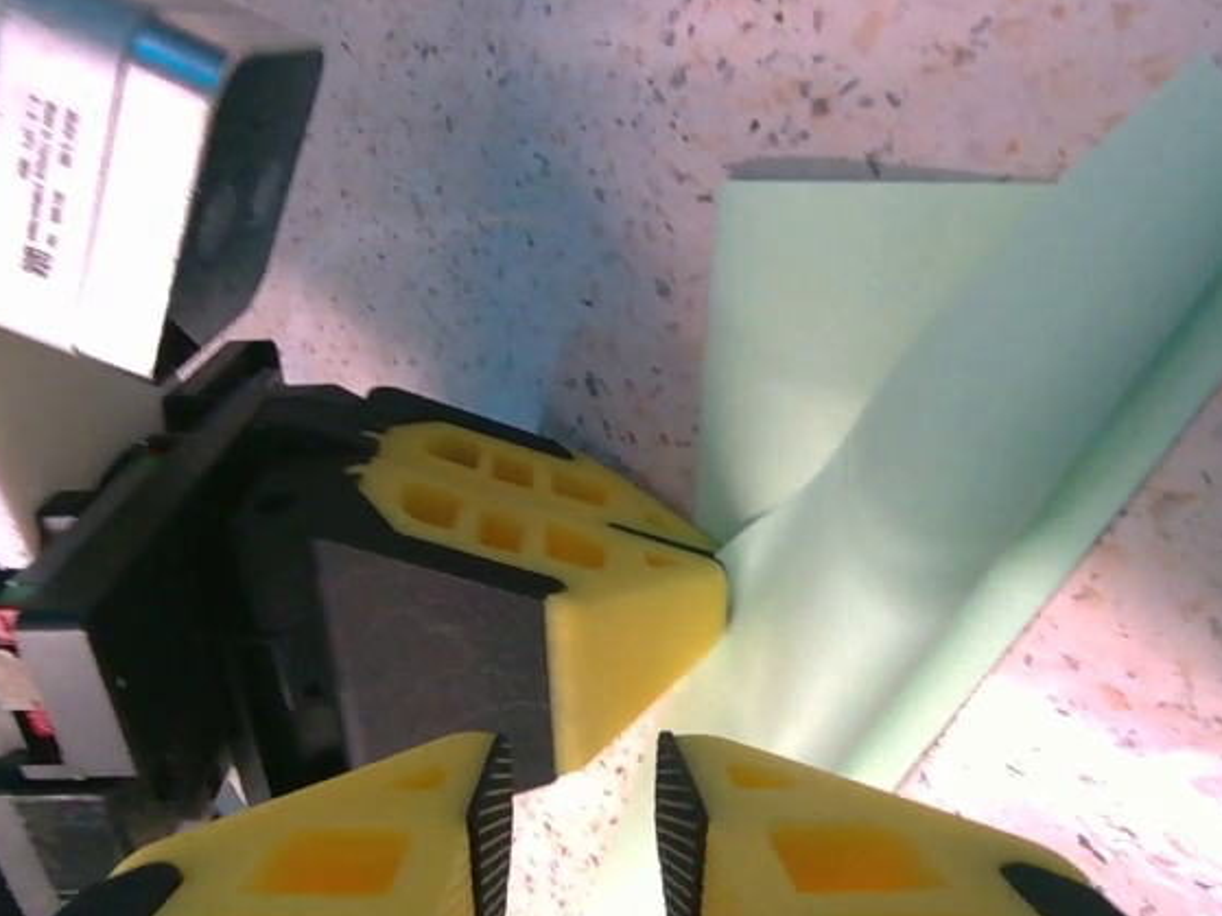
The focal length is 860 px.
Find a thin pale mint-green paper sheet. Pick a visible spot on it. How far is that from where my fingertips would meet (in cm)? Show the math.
Where the fingertips would meet: pixel (584, 774), depth ≈ 9.3 cm
Thin pale mint-green paper sheet: pixel (930, 501), depth ≈ 12.2 cm
Forward = object depth - fingertip depth = 12.2 - 9.3 = 2.9 cm
Right of the fingertips ≈ 5.0 cm
Down from the fingertips ≈ -2.8 cm
Distance = sqrt(forward^2 + right^2 + down^2) = sqrt(2.9^2 + 5.0^2 + (-2.8)^2) = 6.4 cm
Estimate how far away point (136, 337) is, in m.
0.103
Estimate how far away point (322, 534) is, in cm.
11.6
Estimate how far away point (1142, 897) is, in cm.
10.8
